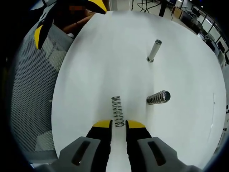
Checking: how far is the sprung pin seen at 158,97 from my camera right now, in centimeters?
Depth: 8.7 centimeters.
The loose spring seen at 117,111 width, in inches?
My estimate is 0.6 inches.
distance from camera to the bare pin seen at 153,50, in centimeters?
11.6 centimeters, roughly.
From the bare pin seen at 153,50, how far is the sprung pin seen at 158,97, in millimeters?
About 88 millimeters.
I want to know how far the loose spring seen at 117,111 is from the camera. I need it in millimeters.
127 millimeters from the camera.
